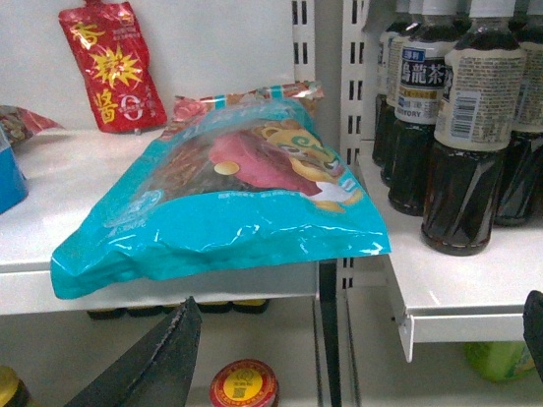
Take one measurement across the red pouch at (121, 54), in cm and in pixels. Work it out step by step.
Real size ≈ 9.1 cm
Endpoints: (80, 69), (147, 45)
Size in pixels = √((147 − 80)² + (69 − 45)²) = 71 px
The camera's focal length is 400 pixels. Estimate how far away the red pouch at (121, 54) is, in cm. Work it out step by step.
Distance from the camera = focal length × real size ÷ size in pixels = 400 × 9.1 ÷ 71 = 51.3 cm
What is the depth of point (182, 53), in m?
0.519
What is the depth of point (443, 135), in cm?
32.4
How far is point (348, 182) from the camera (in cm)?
30.4
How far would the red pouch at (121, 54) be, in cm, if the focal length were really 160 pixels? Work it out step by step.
Distance from the camera = focal length × real size ÷ size in pixels = 160 × 9.1 ÷ 71 = 20.5 cm
